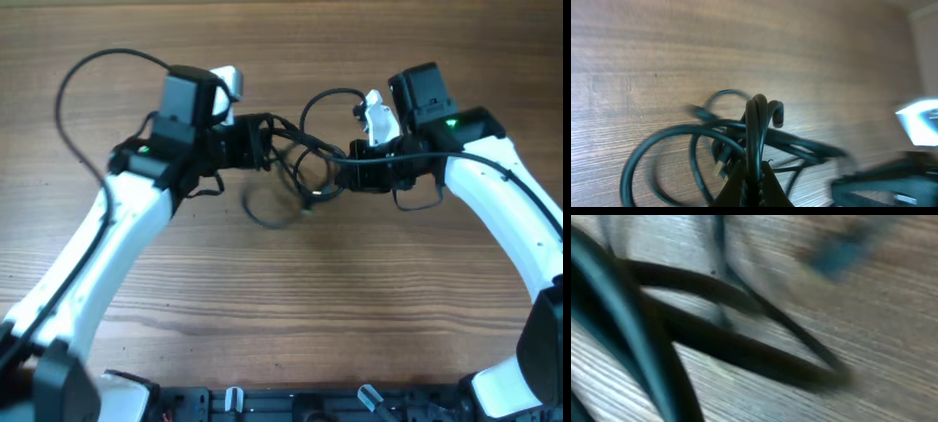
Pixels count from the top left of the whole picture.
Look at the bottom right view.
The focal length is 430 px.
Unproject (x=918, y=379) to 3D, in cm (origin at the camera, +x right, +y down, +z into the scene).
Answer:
(7.2, 2.7, 19.8)

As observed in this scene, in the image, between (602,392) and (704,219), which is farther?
(602,392)

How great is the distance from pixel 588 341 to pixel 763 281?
0.15 meters

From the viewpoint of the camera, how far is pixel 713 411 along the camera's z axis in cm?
25.6

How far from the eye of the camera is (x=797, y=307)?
21.7cm

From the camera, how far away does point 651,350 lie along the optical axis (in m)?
0.08

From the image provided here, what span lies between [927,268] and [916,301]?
0.048 ft

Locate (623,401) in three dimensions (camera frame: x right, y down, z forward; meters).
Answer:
(-0.093, 0.058, 0.292)

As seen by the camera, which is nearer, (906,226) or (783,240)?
(906,226)

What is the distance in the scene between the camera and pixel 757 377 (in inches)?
9.33

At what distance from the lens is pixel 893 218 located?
0.19 metres

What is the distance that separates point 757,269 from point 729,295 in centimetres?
2.3

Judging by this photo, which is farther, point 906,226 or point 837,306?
point 837,306

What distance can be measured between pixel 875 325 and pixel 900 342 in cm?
1.3

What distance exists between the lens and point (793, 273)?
0.21 m

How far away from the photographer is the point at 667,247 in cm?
24.7

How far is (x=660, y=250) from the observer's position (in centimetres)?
25.0
